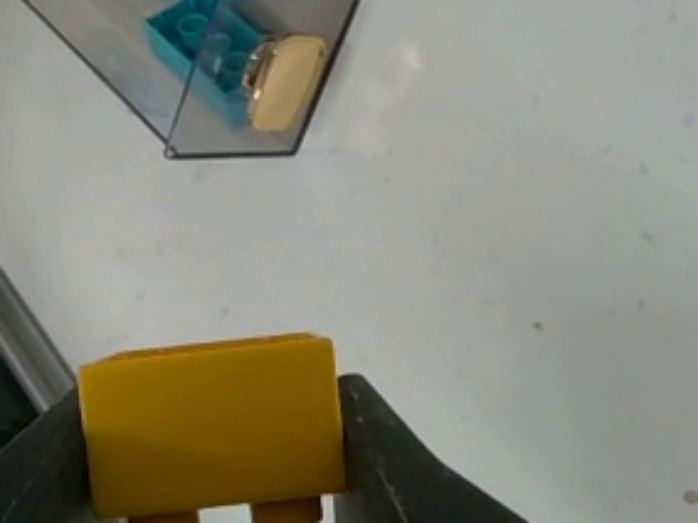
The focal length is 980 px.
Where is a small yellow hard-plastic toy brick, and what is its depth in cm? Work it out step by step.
Position in the image: (215, 423)
Edge pixels: (203, 346), (221, 503)
Apparent size = √((221 − 203)² + (503 − 346)²) = 158 px
Physical size ≈ 1.9 cm
Distance from the camera = focal length × physical size ÷ apparent size = 980 × 1.9 ÷ 158 = 11.8 cm
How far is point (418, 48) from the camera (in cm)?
35.1
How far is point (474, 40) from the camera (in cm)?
33.3
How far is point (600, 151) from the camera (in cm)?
30.1
